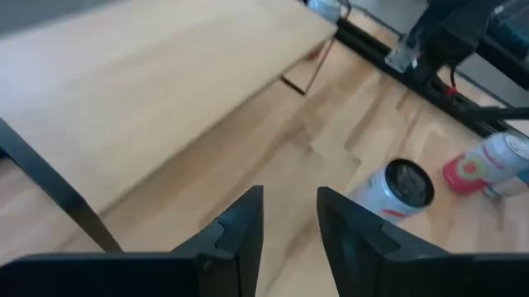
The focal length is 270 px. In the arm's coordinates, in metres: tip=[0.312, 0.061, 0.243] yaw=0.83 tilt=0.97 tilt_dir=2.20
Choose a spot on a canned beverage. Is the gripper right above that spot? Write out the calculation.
Canned beverage: at (393, 194)
Where the gripper would land: (216, 285)
Offset right in the picture ≈ 0.142 m
Offset up in the picture ≈ 0.063 m
Picture right, in the arm's axes = (cos(yaw), sin(yaw)) = (cos(0.83), sin(0.83)) = (0.675, 0.738)
Picture up, in the arm's axes = (-sin(yaw), cos(yaw)) = (-0.738, 0.675)
Move = offset right × picture right + offset up × picture up = 0.142 × (0.675, 0.738) + 0.063 × (-0.738, 0.675) = (0.049, 0.147) m
New position = tip + move = (0.312, 0.061) + (0.049, 0.147) = (0.361, 0.208) m
Length of the move = √(0.049² + 0.147²) = 0.155 m
Lined up (within 0.02 m)? 0.155 ≥ 0.02, so no
